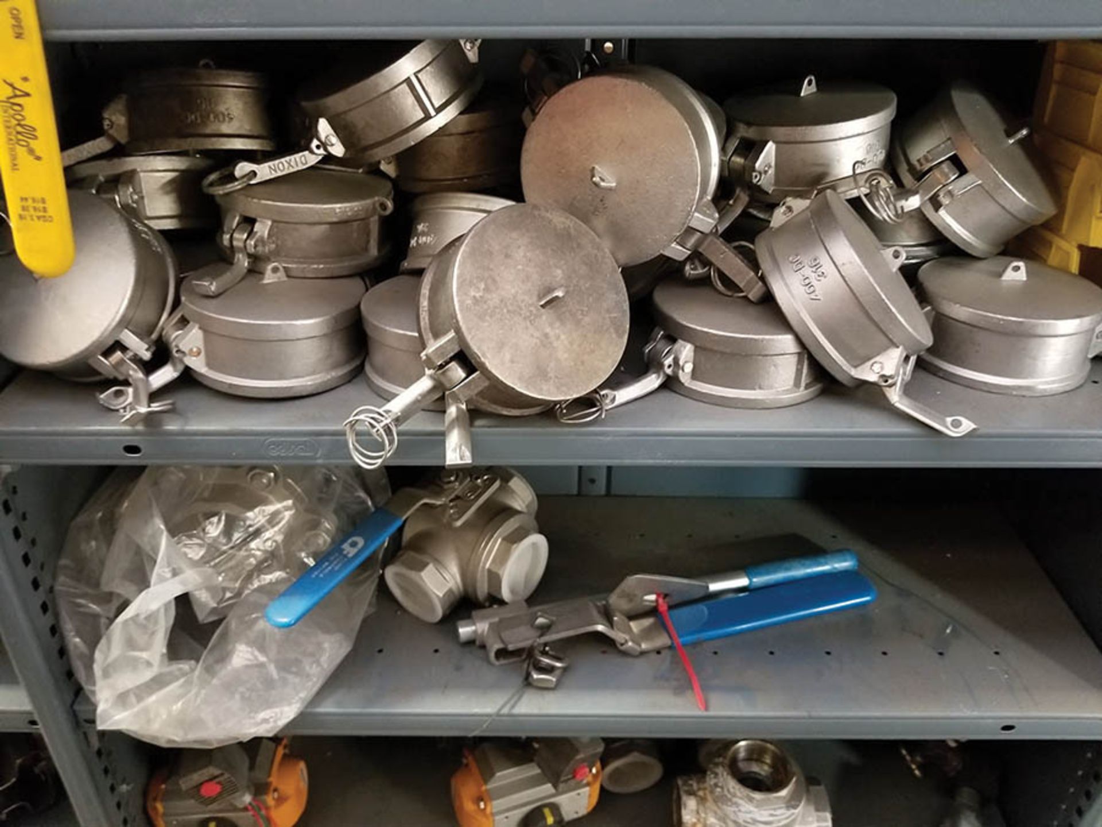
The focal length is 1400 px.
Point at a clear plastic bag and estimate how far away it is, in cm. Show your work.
Position in the image: (209, 595)
Edge pixels: (81, 681), (385, 480)
Apparent span = √((385 - 81)² + (681 - 480)²) = 364 px
Actual span ≈ 26.6 cm
Distance = focal length × actual span / apparent span = 1400 × 26.6 / 364 = 102.3 cm
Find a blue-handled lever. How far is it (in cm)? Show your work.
Position in the image: (726, 582)
Edge pixels: (607, 600), (856, 558)
Apparent span = √((856 - 607)² + (600 - 558)²) = 253 px
Actual span ≈ 19.8 cm
Distance = focal length × actual span / apparent span = 1400 × 19.8 / 253 = 109.6 cm
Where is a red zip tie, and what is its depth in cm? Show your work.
Position in the image: (680, 650)
Edge pixels: (657, 594), (705, 711)
Apparent span = √((705 - 657)² + (711 - 594)²) = 126 px
Actual span ≈ 9.7 cm
Distance = focal length × actual span / apparent span = 1400 × 9.7 / 126 = 107.8 cm
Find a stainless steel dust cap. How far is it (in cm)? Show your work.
Position in the image: (505, 328)
Edge pixels: (357, 462), (600, 239)
Apparent span = √((600 - 357)² + (462 - 239)²) = 330 px
Actual span ≈ 20.4 cm
Distance = focal length × actual span / apparent span = 1400 × 20.4 / 330 = 86.5 cm
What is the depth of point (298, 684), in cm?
100.8
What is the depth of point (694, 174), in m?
0.888
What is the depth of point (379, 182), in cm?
96.5
